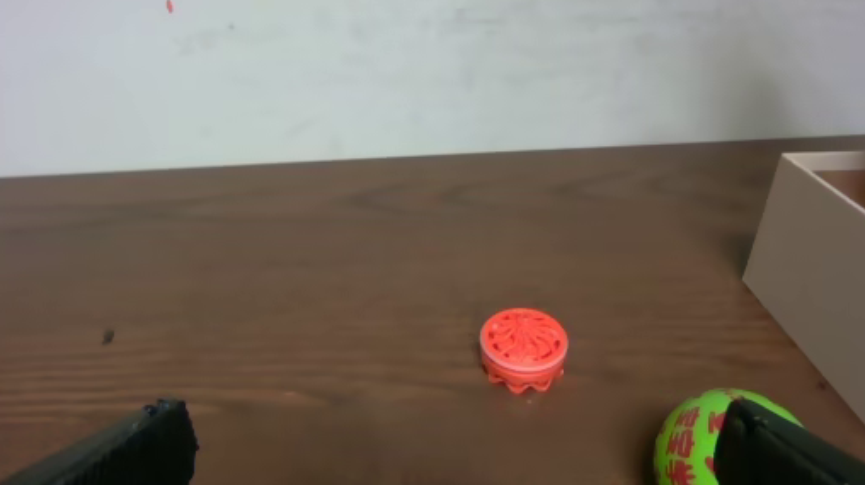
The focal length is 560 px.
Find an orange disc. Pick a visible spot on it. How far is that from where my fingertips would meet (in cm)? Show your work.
Where the fingertips would meet: at (441, 430), depth ≈ 9.5 cm
Orange disc: at (525, 346), depth ≈ 32.7 cm
Forward = object depth - fingertip depth = 32.7 - 9.5 = 23.2 cm
Right of the fingertips ≈ 4.7 cm
Down from the fingertips ≈ 3.3 cm
Straight-line distance = √(forward² + right² + down²) = √(23.2² + 4.7² + 3.3²) = 23.9 cm
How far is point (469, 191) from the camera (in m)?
0.547
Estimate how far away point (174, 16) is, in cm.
53.1
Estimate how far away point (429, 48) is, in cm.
56.3
